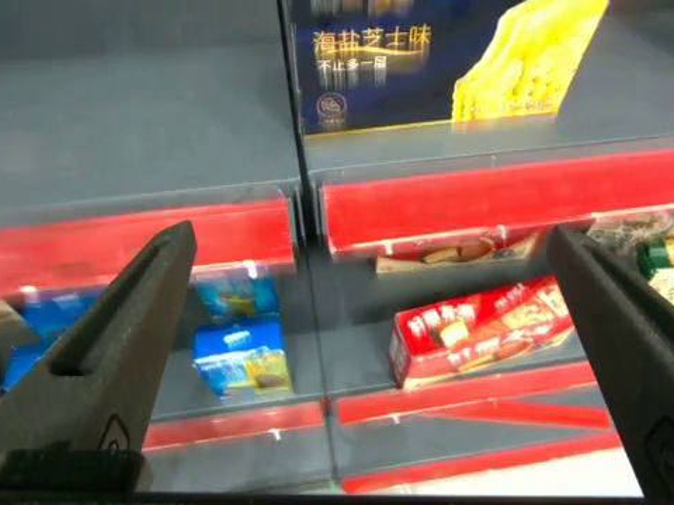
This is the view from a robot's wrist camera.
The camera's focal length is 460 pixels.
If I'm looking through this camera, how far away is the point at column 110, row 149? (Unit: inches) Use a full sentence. Seen from the camera, the point at column 110, row 149 lies at a depth of 9.6 in.
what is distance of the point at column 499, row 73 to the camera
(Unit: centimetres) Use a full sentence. The depth of the point at column 499, row 73 is 23.1 cm.
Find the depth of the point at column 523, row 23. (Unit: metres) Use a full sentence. In this image, the depth of the point at column 523, row 23 is roughly 0.211 m.
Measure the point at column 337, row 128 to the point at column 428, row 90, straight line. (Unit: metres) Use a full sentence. Measured point to point, the point at column 337, row 128 and the point at column 428, row 90 are 0.050 m apart.
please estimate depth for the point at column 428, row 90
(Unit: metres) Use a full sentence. The point at column 428, row 90 is at a depth of 0.233 m.
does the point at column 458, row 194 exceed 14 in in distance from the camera nope
